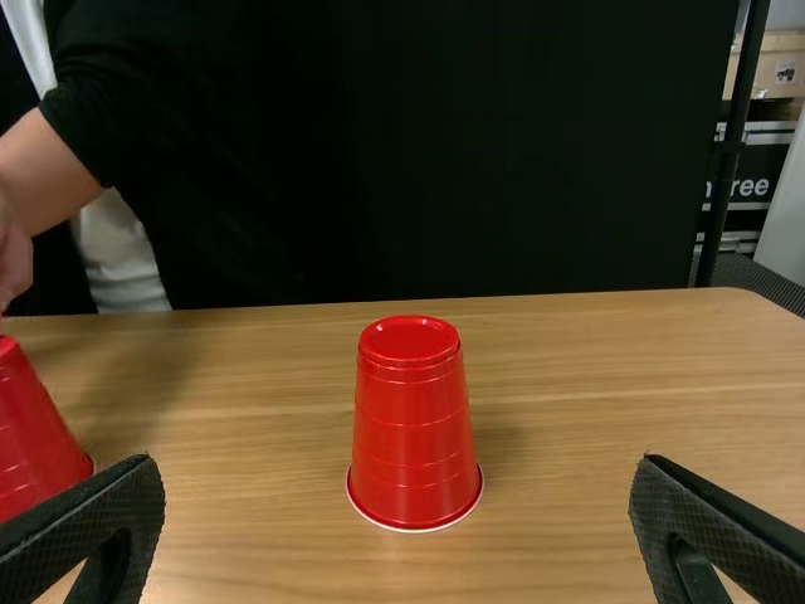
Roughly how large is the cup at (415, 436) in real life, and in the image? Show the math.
True size ~ 13.6 cm
Opposite edges: (415, 316), (415, 531)
Size in pixels = 531 - 316 = 215 px
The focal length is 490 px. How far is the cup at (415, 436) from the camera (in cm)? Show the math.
Depth = focal length * true size / size in pixels = 490 * 13.6 / 215 = 31.0 cm
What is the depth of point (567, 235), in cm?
89.7
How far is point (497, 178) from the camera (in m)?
0.836
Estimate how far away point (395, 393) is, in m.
0.285
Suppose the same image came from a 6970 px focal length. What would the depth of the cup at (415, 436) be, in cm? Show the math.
Depth = focal length * true size / size in pixels = 6970 * 13.6 / 215 = 440.9 cm
